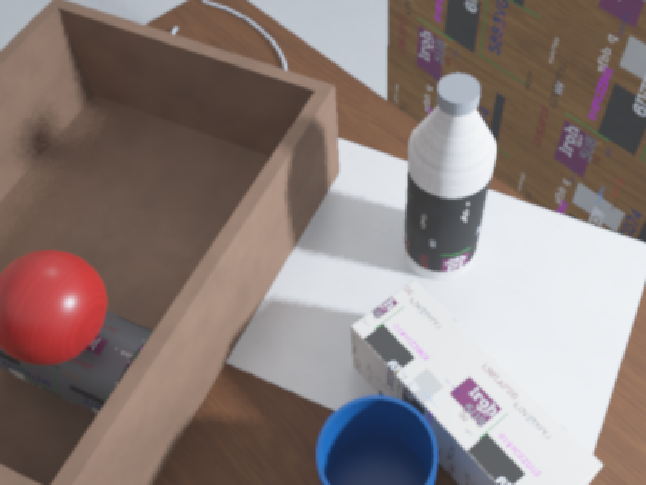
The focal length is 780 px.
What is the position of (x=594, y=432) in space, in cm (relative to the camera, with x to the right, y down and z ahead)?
(21.7, 15.2, 61.5)

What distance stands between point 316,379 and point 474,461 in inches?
6.56

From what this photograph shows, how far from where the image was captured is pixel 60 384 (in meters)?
0.603

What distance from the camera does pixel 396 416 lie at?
580mm

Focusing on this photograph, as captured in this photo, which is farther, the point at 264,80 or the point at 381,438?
the point at 264,80

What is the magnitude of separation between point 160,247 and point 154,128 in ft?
0.500

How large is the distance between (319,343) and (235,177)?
0.202 meters

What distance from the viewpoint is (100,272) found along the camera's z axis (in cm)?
72.4

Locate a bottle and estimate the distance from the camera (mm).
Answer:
(447,183), 583 mm

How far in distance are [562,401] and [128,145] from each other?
491mm

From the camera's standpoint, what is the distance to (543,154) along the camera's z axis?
1.181 m

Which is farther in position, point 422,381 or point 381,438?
point 381,438

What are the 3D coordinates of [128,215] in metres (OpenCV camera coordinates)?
(-0.187, -0.026, 0.758)

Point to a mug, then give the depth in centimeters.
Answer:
(382, 471), 60.5 centimeters

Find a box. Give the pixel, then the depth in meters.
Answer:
(473, 413), 0.553 meters

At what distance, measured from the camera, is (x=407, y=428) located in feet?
1.927

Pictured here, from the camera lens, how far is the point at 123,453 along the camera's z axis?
1.798 feet

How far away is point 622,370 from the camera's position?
0.644 metres

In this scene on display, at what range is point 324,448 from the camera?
0.564 metres

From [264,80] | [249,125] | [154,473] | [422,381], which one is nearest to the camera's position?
[422,381]
